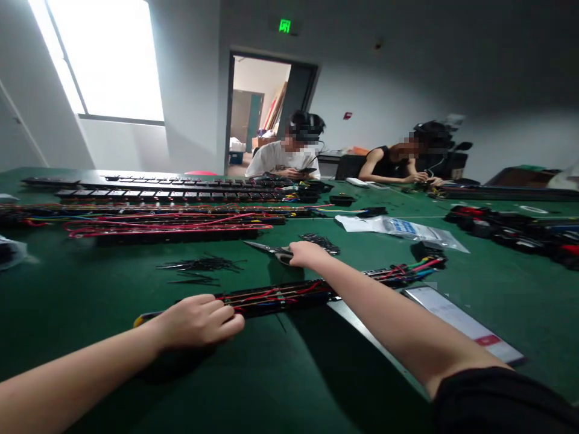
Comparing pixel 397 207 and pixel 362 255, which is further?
pixel 397 207

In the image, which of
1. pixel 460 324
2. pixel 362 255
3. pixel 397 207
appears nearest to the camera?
pixel 460 324

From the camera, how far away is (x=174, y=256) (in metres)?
0.431

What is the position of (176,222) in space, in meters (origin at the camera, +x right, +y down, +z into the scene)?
(-0.330, 0.022, 0.513)

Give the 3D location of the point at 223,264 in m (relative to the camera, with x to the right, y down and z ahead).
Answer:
(-0.157, 0.151, 0.436)

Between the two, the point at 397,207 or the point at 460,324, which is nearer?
the point at 460,324

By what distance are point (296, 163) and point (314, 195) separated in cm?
62.1

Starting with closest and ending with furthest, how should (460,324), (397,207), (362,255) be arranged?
1. (460,324)
2. (362,255)
3. (397,207)

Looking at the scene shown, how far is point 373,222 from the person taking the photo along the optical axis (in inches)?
32.06

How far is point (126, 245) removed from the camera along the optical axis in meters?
0.420

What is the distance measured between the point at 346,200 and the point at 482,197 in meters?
1.307

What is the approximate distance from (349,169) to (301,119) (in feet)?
3.455

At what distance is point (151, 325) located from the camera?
0.692 feet

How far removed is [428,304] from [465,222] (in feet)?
2.387

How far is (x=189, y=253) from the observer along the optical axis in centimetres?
45.1

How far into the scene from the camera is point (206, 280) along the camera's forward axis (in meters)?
0.383

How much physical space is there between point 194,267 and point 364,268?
42.6 cm

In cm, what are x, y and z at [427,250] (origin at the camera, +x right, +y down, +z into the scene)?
(37.5, 12.4, 62.7)

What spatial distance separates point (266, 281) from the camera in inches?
16.22

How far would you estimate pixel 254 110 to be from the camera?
6.353 m

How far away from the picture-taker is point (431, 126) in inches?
55.06

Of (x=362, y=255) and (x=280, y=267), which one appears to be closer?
(x=280, y=267)

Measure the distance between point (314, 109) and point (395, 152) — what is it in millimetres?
2054
